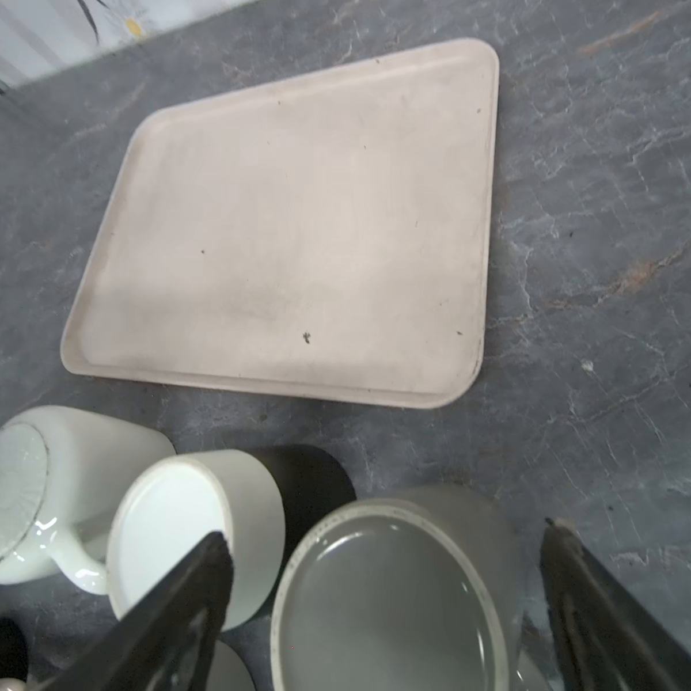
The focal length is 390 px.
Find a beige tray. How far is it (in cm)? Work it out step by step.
Position in the image: (285, 269)
Endpoints: (269, 393), (287, 80)
Size in pixels = √((287 - 269)² + (393 - 80)²) = 314 px
True size ≈ 27.4 cm
Depth = focal length · true size / size in pixels = 390 · 27.4 / 314 = 34.0 cm
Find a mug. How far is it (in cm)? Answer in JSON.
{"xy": [59, 464], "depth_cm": 22.4}
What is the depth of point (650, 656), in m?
0.060
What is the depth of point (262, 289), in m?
0.312
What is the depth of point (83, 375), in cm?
36.0
